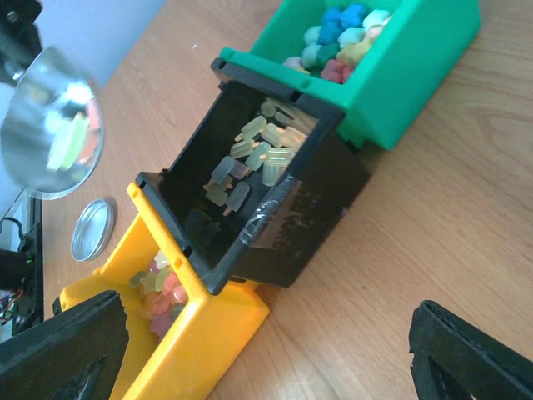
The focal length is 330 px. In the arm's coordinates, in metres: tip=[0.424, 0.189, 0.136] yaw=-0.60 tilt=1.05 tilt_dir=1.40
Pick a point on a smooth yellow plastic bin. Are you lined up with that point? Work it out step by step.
Smooth yellow plastic bin: at (181, 367)
Going straight down, the gripper lands at: (397, 337)
Gap right in the image ~ -0.115 m
Gap up in the image ~ -0.017 m
Image right, in the arm's axes = (cos(yaw), sin(yaw)) = (cos(-0.60), sin(-0.60)) = (0.825, -0.565)
Image up, in the arm's axes = (-sin(yaw), cos(yaw)) = (0.565, 0.825)
Move = gap right * image right + gap up * image up = -0.115 * (0.825, -0.565) + (-0.017) * (0.565, 0.825) = (-0.104, 0.051) m
Target = tip + move = (0.424, 0.189) + (-0.104, 0.051) = (0.320, 0.240) m
Distance to move = sqrt((-0.104)**2 + 0.051**2) = 0.116 m
Lined up (within 0.02 m)? 0.116 >= 0.02, so no
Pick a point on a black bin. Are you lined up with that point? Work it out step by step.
Black bin: at (263, 242)
Going straight down, the gripper lands at: (397, 337)
Gap right in the image ~ -0.047 m
Gap up in the image ~ 0.047 m
Image right, in the arm's axes = (cos(yaw), sin(yaw)) = (cos(-0.60), sin(-0.60)) = (0.825, -0.565)
Image up, in the arm's axes = (-sin(yaw), cos(yaw)) = (0.565, 0.825)
Move = gap right * image right + gap up * image up = -0.047 * (0.825, -0.565) + 0.047 * (0.565, 0.825) = (-0.012, 0.065) m
Target = tip + move = (0.424, 0.189) + (-0.012, 0.065) = (0.412, 0.254) m
Distance to move = sqrt((-0.012)**2 + 0.065**2) = 0.066 m
Lined up (within 0.02 m)? 0.066 >= 0.02, so no
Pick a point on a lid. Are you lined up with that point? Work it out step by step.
Lid: at (93, 229)
Going straight down, the gripper lands at: (397, 337)
Gap right in the image ~ -0.386 m
Gap up in the image ~ 0.146 m
Image right, in the arm's axes = (cos(yaw), sin(yaw)) = (cos(-0.60), sin(-0.60)) = (0.825, -0.565)
Image up, in the arm's axes = (-sin(yaw), cos(yaw)) = (0.565, 0.825)
Move = gap right * image right + gap up * image up = -0.386 * (0.825, -0.565) + 0.146 * (0.565, 0.825) = (-0.236, 0.339) m
Target = tip + move = (0.424, 0.189) + (-0.236, 0.339) = (0.188, 0.528) m
Distance to move = sqrt((-0.236)**2 + 0.339**2) = 0.413 m
Lined up (within 0.02 m)? 0.413 >= 0.02, so no
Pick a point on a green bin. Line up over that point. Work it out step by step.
Green bin: at (428, 33)
Going straight down, the gripper lands at: (397, 337)
Gap right in the image ~ 0.058 m
Gap up in the image ~ 0.151 m
Image right, in the arm's axes = (cos(yaw), sin(yaw)) = (cos(-0.60), sin(-0.60)) = (0.825, -0.565)
Image up, in the arm's axes = (-sin(yaw), cos(yaw)) = (0.565, 0.825)
Move = gap right * image right + gap up * image up = 0.058 * (0.825, -0.565) + 0.151 * (0.565, 0.825) = (0.133, 0.092) m
Target = tip + move = (0.424, 0.189) + (0.133, 0.092) = (0.557, 0.281) m
Distance to move = sqrt(0.133**2 + 0.092**2) = 0.162 m
Already lined up (within 0.02 m)? 0.162 >= 0.02, so no
